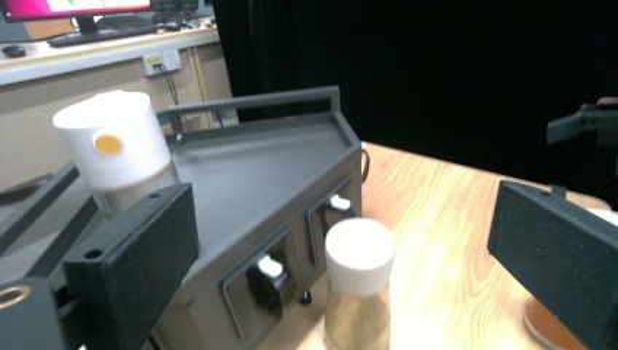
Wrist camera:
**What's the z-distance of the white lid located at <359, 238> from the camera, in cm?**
26.5

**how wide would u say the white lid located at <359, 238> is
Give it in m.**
0.051

